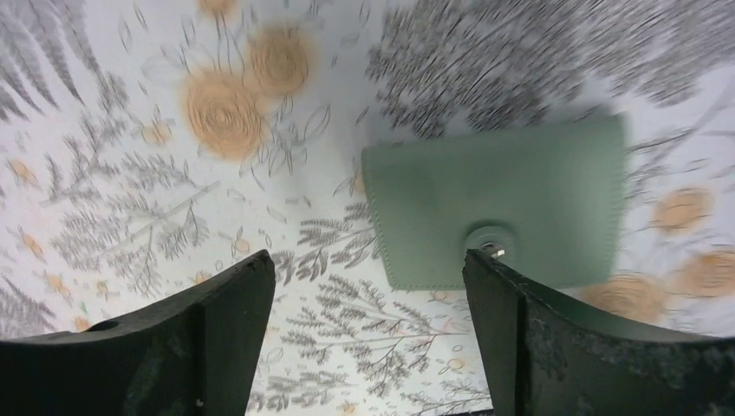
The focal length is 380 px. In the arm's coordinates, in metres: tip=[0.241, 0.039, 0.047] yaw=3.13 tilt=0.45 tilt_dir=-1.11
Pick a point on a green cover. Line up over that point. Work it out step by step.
Green cover: pixel (517, 188)
Going straight down, the gripper lands at: (382, 225)
Gap right in the image: about 0.056 m
Gap up in the image: about 0.023 m
Image right, in the arm's axes = (cos(yaw), sin(yaw)) = (cos(3.13), sin(3.13)) = (-1.000, 0.012)
Image up, in the arm's axes = (-sin(yaw), cos(yaw)) = (-0.012, -1.000)
Move = gap right * image right + gap up * image up = 0.056 * (-1.000, 0.012) + 0.023 * (-0.012, -1.000) = (-0.056, -0.022) m
Goal = tip + move = (0.241, 0.039) + (-0.056, -0.022) = (0.185, 0.017) m
Length of the move = sqrt((-0.056)^2 + (-0.022)^2) = 0.060 m
Already lined up (within 0.02 m)? 0.060 >= 0.02, so no
